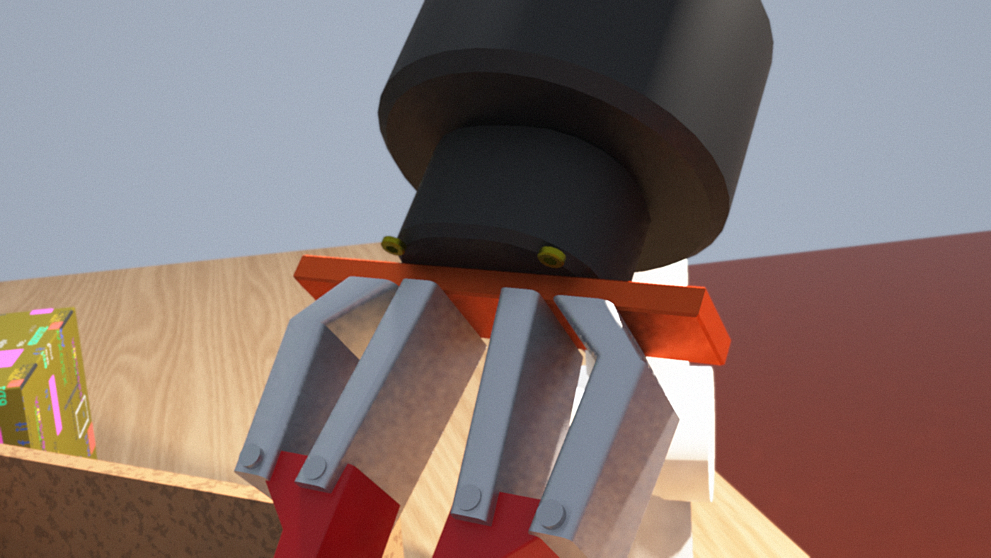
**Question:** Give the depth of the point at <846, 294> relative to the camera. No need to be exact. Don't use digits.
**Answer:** four hundred seventy-three centimetres

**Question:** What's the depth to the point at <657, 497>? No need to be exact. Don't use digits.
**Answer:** sixty-two centimetres

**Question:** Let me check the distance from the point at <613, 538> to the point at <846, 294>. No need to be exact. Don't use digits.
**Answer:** four hundred seventy-four centimetres

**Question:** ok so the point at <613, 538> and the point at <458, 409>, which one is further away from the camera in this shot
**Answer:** the point at <458, 409>

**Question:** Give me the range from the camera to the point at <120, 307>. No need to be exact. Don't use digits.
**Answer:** one hundred fifty-seven centimetres

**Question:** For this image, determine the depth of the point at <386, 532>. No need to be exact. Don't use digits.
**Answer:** twenty-two centimetres

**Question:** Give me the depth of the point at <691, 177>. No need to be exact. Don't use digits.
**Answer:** twenty-two centimetres

